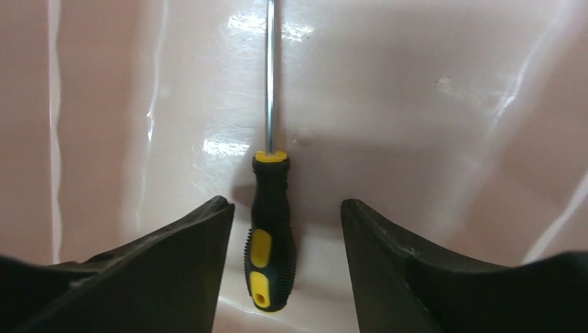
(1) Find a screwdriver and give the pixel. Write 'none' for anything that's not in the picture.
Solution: 271,229
